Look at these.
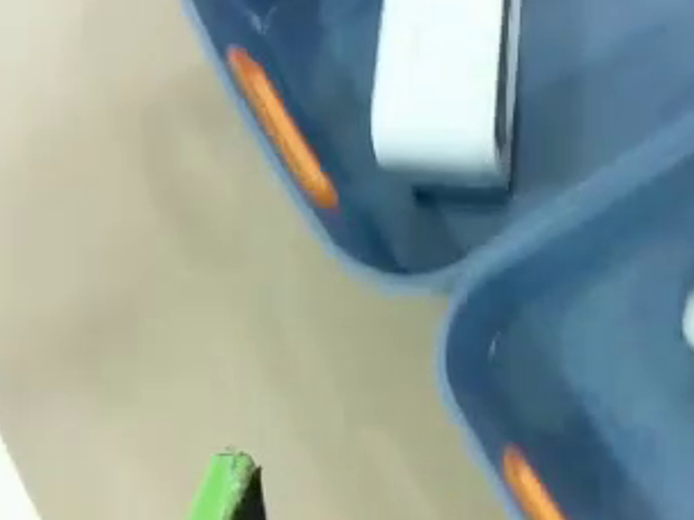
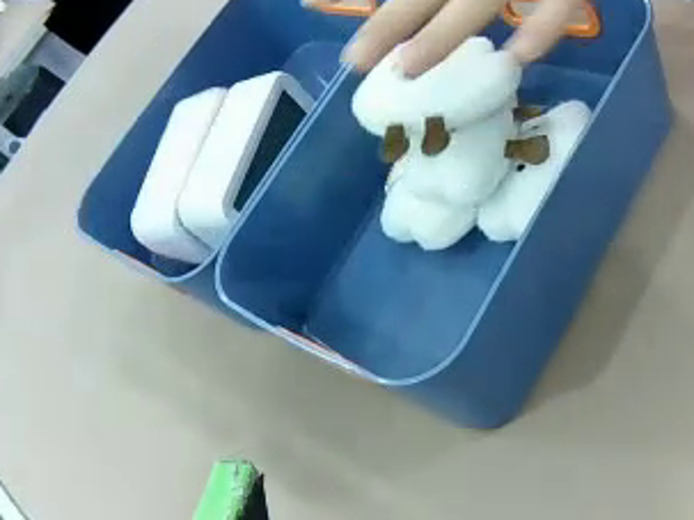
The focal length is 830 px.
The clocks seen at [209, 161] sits 60.7 cm from the camera.
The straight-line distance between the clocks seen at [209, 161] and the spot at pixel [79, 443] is 26.3 cm.
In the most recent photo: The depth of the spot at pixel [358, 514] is 48.9 cm.
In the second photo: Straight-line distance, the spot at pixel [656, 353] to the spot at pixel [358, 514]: 20.1 cm.
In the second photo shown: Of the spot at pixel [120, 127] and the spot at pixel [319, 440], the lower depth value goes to the spot at pixel [319, 440].
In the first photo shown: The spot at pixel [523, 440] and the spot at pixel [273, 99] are 18.3 cm apart.
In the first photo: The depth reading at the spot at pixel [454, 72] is 30.8 cm.
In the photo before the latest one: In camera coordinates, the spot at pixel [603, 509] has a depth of 33.9 cm.
